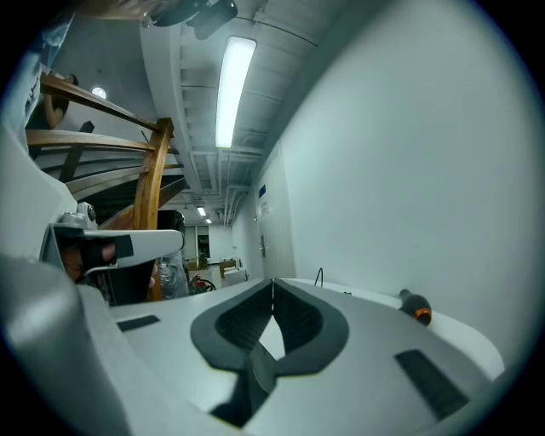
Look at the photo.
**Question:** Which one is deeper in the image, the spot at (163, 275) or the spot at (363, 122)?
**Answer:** The spot at (163, 275)

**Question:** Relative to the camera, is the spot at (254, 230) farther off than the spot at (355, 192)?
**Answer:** Yes

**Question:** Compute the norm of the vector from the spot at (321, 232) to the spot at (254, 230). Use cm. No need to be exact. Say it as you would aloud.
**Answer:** One hundred sixty-two centimetres

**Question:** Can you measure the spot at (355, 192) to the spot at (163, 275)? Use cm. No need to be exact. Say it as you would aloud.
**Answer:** One hundred seventy-two centimetres

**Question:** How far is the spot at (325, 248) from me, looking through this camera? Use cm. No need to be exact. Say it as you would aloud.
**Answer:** Seventy-six centimetres

